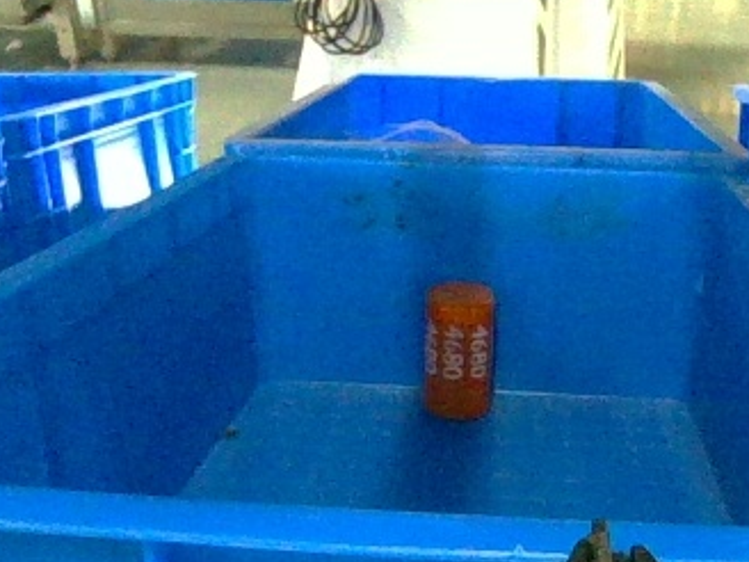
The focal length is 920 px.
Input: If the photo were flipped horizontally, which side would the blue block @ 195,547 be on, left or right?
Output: right
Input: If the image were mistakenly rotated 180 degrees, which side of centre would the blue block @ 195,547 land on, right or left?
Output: right
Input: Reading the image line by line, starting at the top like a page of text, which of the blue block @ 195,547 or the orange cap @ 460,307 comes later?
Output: the blue block
